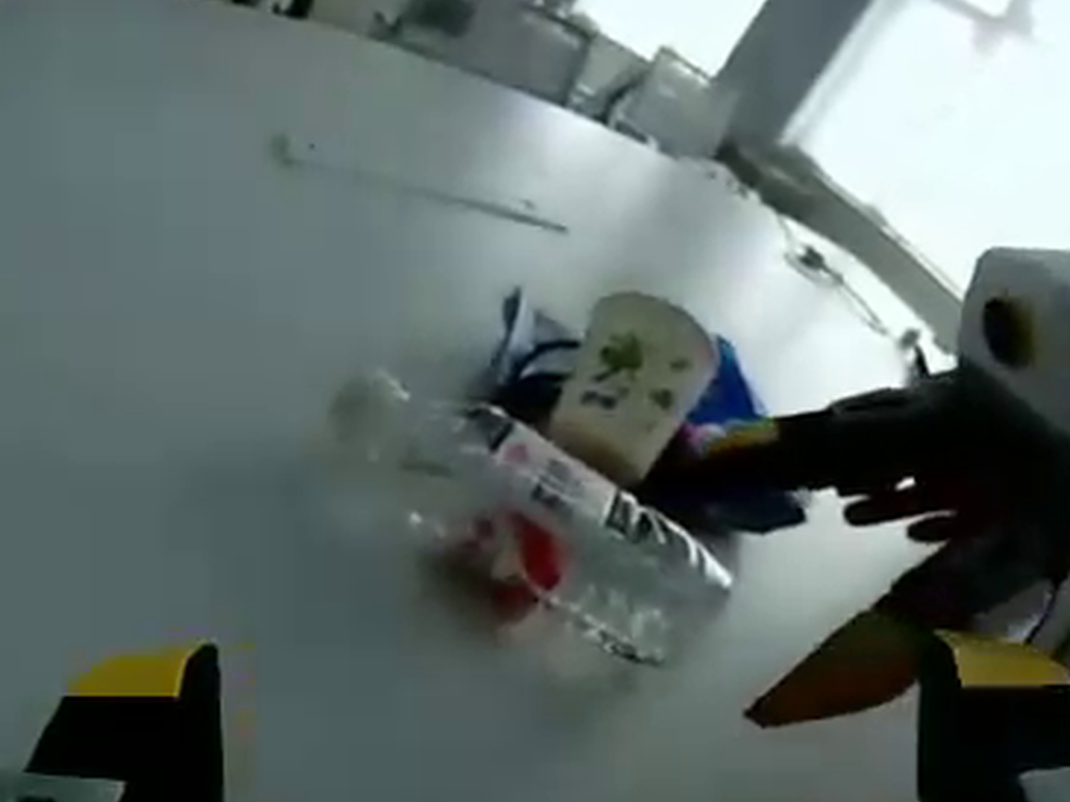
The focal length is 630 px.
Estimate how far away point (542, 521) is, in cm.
22.4
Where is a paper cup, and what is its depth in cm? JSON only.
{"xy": [645, 368], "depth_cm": 29.4}
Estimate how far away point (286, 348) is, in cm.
29.0
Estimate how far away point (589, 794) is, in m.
0.193
